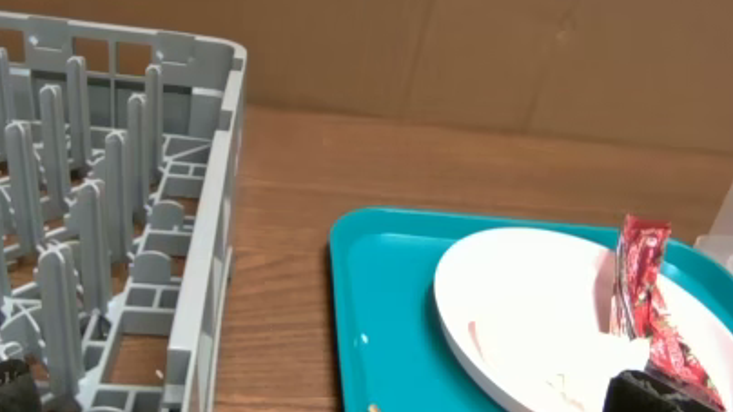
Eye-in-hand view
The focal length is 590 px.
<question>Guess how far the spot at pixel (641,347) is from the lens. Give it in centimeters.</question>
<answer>37.8 centimeters</answer>
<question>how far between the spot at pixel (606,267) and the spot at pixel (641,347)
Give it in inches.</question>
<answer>2.7 inches</answer>
